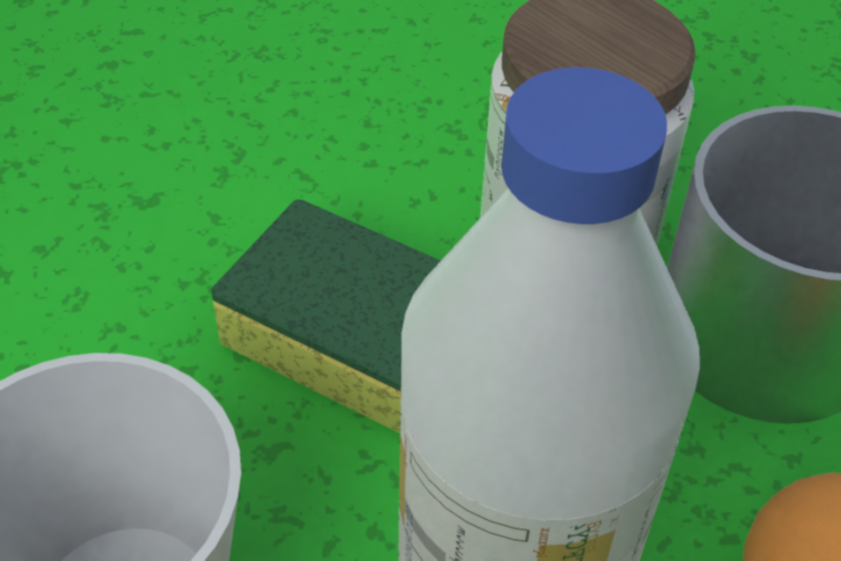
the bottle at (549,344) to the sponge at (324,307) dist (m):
0.20
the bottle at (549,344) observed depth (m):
0.23
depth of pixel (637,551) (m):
0.30
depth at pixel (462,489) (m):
0.26
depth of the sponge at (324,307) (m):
0.43
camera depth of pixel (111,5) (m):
0.60
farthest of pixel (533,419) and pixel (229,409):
pixel (229,409)
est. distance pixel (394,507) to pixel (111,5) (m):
0.33
